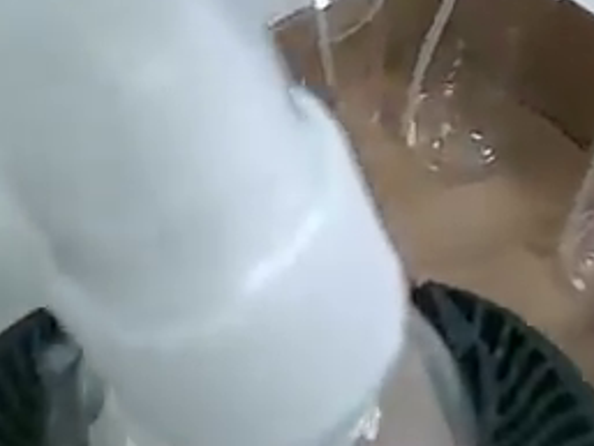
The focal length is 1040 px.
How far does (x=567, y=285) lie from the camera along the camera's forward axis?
326mm

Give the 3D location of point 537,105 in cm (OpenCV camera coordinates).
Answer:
(8.1, -4.0, 34.9)

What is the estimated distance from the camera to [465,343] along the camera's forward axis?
120 millimetres

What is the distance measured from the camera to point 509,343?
12.0cm

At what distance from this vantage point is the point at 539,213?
1.134ft

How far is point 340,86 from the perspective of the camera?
28.2 centimetres

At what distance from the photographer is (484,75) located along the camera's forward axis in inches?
12.03

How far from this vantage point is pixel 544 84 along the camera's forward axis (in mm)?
340

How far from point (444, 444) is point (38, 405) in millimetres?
44

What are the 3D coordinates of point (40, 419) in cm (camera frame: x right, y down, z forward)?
(-2.7, 2.1, 11.0)

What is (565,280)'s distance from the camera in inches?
12.84

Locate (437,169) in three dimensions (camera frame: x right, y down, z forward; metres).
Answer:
(0.047, -0.018, 0.350)

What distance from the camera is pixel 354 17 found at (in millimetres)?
261
